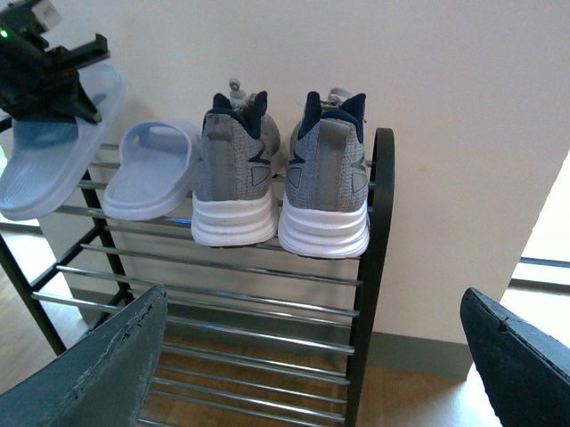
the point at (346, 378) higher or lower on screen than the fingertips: lower
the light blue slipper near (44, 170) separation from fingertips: 40.0 centimetres
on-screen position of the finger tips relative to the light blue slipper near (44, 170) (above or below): below
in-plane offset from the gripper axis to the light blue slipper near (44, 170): 27.2 centimetres left, then 7.8 centimetres down
